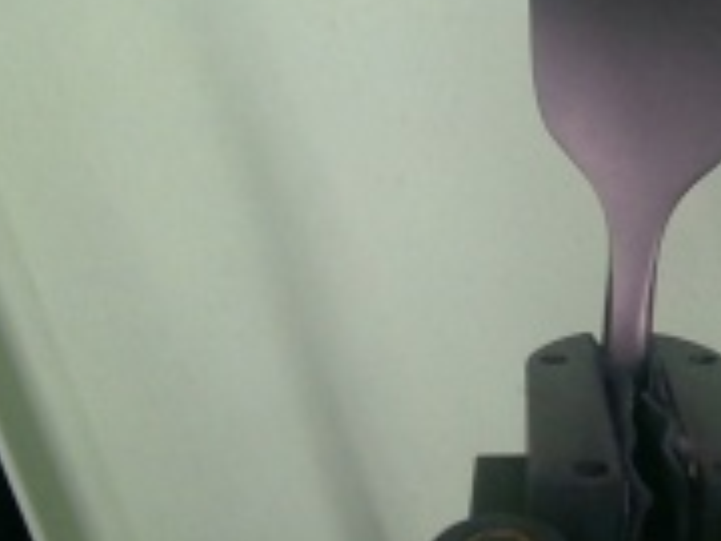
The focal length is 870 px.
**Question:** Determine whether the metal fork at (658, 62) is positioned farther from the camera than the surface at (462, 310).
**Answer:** No

